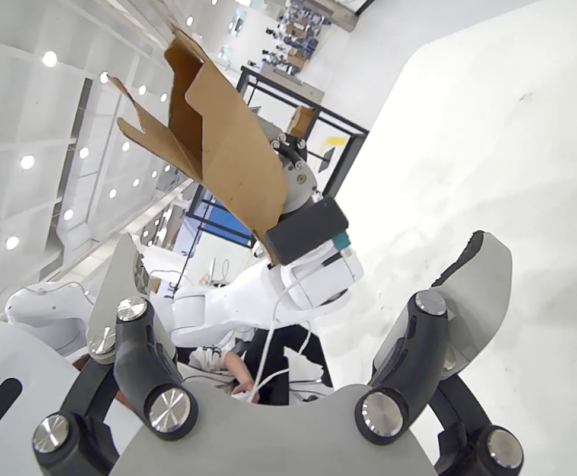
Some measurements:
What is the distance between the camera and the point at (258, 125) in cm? Approximately 24.9 cm.
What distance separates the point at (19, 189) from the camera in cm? That's 324.2 cm.
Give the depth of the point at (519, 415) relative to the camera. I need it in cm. The depth is 21.0 cm.
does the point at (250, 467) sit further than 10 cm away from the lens nope
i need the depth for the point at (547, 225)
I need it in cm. About 23.4 cm from the camera.
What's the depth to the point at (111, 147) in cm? Estimated at 431.2 cm.
